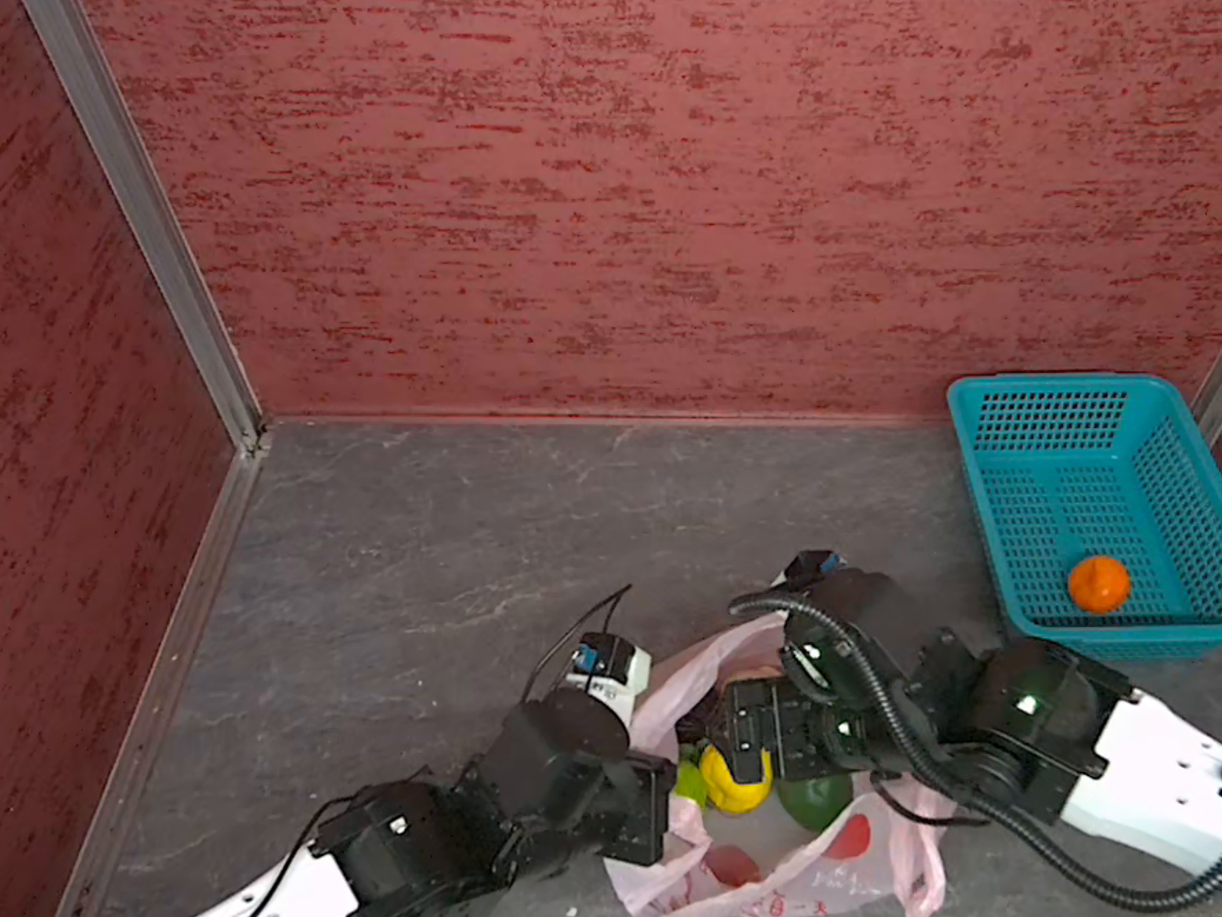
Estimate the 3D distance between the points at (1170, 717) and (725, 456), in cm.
77.0
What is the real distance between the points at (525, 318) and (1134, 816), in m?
0.864
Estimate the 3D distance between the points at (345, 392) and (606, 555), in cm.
41.0
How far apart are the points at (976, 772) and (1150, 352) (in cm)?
87.4
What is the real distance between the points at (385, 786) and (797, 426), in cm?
81.6
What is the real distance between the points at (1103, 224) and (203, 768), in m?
1.060
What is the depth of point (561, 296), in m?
1.121
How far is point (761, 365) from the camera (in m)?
1.205
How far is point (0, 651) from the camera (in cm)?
82.3
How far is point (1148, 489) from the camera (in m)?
1.151
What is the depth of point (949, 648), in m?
0.550
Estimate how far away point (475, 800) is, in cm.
56.2
